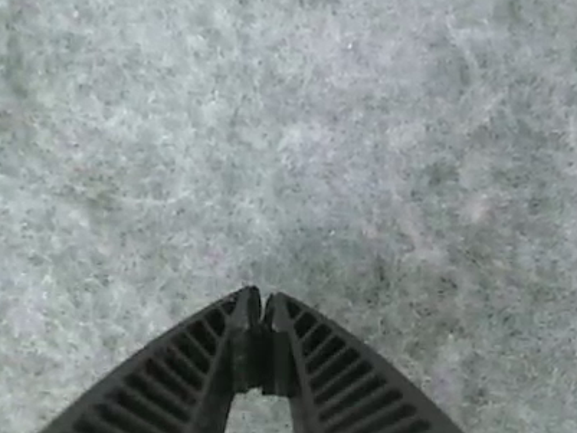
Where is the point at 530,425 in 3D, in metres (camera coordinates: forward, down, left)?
(0.167, 0.052, -0.061)

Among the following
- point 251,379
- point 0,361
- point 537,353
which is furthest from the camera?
point 537,353

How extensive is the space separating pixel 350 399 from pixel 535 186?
0.310 ft

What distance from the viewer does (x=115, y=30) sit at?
0.16 meters

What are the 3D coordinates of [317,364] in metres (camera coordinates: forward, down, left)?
(0.114, 0.026, -0.005)

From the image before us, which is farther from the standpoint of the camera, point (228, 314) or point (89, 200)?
point (89, 200)

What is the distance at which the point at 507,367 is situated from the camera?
16.7 centimetres

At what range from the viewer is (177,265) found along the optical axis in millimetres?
155

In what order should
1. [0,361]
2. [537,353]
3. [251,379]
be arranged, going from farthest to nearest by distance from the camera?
[537,353], [0,361], [251,379]

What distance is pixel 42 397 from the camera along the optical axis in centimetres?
14.9

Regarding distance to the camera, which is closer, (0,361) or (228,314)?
(228,314)

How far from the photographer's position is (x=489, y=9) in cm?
17.0

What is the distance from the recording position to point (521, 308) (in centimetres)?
16.8

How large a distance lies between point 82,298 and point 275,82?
0.07 meters

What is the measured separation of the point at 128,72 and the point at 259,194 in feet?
0.14

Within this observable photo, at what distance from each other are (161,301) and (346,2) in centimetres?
8.7

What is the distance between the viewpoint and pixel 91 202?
0.501ft

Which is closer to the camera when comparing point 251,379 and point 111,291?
point 251,379

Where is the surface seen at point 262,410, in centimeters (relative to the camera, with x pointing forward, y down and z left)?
(15.6, 4.6, 0.6)

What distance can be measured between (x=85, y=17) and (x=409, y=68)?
80 millimetres

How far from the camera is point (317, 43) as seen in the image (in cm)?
16.3

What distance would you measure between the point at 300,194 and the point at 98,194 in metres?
0.05

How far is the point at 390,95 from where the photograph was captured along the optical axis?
0.540ft
